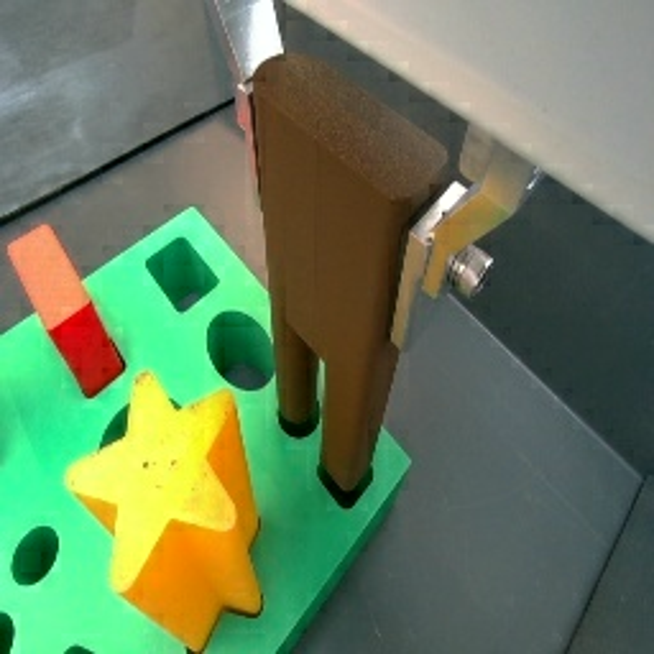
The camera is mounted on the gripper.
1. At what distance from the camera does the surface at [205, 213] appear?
Around 395 millimetres.
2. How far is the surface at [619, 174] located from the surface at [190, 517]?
Best guess: 117 millimetres.
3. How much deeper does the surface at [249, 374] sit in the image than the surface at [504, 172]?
The surface at [249, 374] is 222 millimetres farther back.
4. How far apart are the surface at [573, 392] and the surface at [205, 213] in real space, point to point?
~344 millimetres
